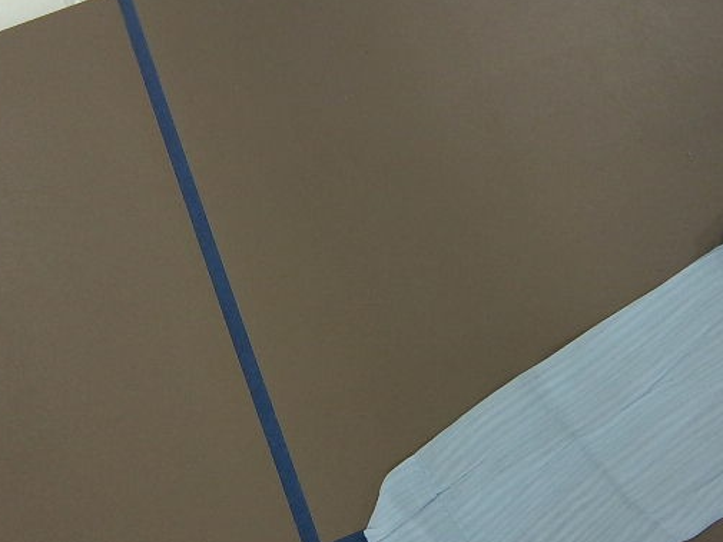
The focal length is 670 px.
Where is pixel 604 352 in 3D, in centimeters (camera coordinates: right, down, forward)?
(14.6, 4.9, 39.8)

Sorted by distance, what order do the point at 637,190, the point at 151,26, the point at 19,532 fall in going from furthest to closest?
the point at 151,26, the point at 637,190, the point at 19,532

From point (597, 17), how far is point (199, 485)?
0.40 meters

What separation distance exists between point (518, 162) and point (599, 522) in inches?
8.78

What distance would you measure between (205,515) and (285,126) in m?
0.25

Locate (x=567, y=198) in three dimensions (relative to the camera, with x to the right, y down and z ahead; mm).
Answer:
(131, -46, 423)

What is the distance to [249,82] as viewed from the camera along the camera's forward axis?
1.476ft

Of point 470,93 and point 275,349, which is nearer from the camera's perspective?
point 275,349

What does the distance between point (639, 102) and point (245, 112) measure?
26.0cm

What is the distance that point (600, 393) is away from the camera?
1.285ft

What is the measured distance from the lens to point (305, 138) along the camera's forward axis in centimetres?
43.9

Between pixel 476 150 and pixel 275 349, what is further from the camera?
pixel 476 150

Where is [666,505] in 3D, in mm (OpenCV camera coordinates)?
(174, 134, 375)

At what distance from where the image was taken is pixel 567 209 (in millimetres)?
422

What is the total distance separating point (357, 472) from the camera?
0.39m

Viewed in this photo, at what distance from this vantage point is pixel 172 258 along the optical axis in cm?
42.2

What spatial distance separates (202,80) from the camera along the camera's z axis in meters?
0.45

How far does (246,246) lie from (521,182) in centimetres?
18.0

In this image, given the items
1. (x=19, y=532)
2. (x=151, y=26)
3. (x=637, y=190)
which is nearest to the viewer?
(x=19, y=532)

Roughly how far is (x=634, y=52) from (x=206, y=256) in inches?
12.36

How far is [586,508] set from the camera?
1.235 ft

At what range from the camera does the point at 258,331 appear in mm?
409

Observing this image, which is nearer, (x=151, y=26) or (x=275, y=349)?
(x=275, y=349)
